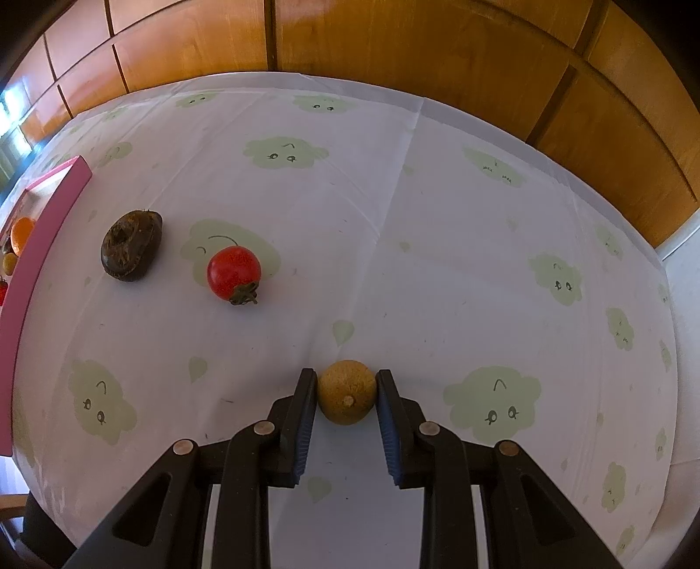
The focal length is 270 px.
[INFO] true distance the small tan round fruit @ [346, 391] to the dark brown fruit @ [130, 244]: 143mm
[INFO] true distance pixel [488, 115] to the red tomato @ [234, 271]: 362mm
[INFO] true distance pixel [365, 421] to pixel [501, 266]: 132mm
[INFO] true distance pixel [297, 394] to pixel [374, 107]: 273mm
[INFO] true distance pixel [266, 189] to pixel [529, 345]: 200mm
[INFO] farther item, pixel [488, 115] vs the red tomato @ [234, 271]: pixel [488, 115]
